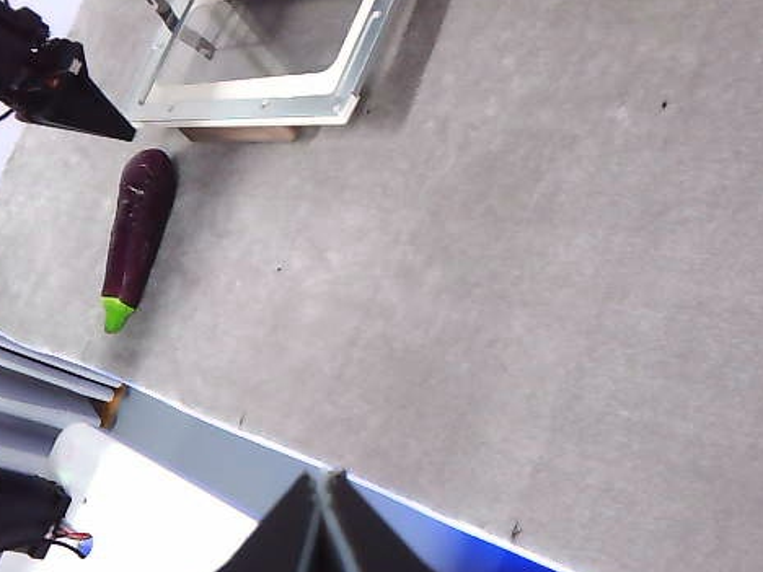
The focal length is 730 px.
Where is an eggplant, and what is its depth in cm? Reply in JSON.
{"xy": [131, 238], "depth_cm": 64.0}
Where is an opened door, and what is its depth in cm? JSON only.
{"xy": [282, 49], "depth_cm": 65.1}
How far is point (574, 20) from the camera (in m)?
0.469
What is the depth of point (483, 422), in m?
0.416
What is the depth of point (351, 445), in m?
0.465
